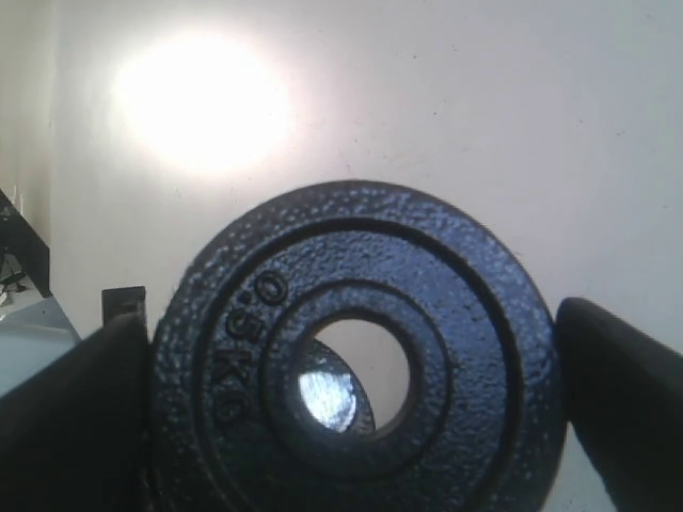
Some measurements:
Which sits closer to the camera, the spot at pixel 386,98 or the black plate at 470,320, in this frame? -> Going with the black plate at 470,320.
Which sits closer to the camera, the spot at pixel 385,61 or the spot at pixel 176,54, in this frame? -> Going with the spot at pixel 385,61.
Which sits closer to the camera, the spot at pixel 105,265 or the spot at pixel 654,294, in this frame? -> Going with the spot at pixel 654,294.
I need the actual distance from the spot at pixel 176,54 to the spot at pixel 386,98, not the on-screen one. Roughly is fine. -> Straight line: 32 cm.
Please estimate how far the black plate at 470,320 lies from the spot at pixel 654,294. Roughly is fine. -> Just about 13 cm.
How far away does the spot at pixel 557,98 sit from the point where this was shot? Roughly is fine. -> It's roughly 22 cm from the lens.
Depth of the spot at pixel 485,181 from the viewer? Roughly is fine. -> Around 25 cm.
Please estimate how far the spot at pixel 485,181 lies from the spot at pixel 385,61. Roughly is fine. -> ~10 cm
